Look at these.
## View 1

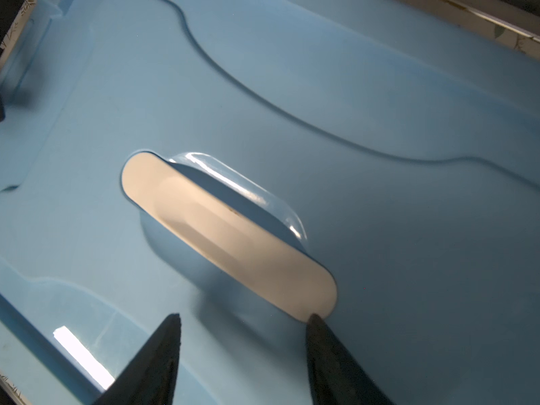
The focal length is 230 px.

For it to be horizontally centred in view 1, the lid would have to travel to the left.
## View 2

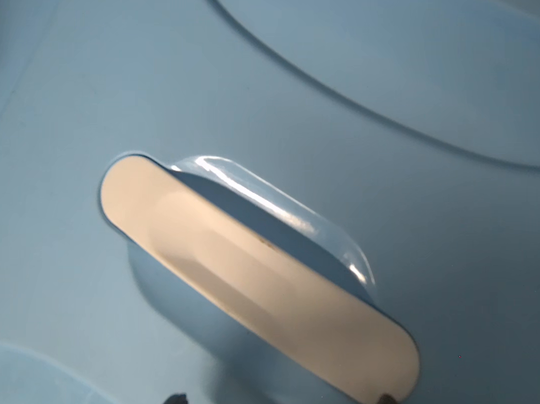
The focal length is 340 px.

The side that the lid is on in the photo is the right.
